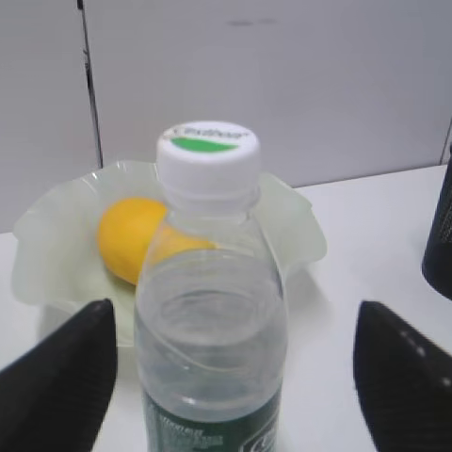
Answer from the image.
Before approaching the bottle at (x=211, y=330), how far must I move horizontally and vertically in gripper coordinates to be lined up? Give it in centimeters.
Left: 0.6cm / down: 2.1cm.
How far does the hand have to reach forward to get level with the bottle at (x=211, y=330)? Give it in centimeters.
3.0cm.
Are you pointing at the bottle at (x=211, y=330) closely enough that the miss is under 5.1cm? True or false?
True.
